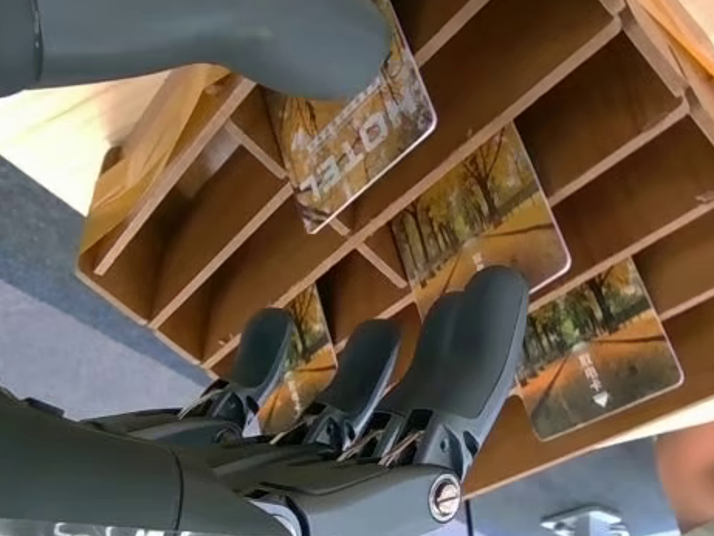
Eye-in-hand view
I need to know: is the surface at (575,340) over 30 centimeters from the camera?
No
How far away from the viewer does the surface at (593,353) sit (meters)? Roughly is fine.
0.23 meters
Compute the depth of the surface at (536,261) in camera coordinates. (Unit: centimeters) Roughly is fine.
20 centimeters
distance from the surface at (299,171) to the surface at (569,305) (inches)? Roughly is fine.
4 inches
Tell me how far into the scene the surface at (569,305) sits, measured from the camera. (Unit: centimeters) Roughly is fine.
24 centimeters
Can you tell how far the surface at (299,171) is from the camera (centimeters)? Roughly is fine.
22 centimeters
